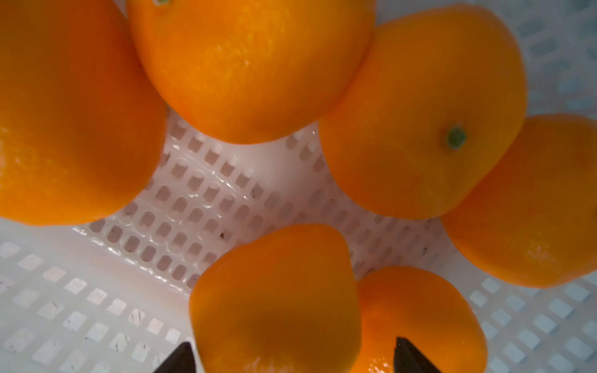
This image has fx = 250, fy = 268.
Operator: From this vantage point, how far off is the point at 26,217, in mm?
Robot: Approximately 70 millimetres
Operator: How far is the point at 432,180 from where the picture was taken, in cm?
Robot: Approximately 8.6 centimetres
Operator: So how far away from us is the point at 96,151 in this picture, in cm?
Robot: Approximately 7.1 centimetres
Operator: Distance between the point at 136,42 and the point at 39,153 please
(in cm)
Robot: Approximately 3.8 centimetres
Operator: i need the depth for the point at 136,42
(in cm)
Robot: Approximately 7.4 centimetres
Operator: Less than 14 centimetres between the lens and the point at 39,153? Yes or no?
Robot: Yes
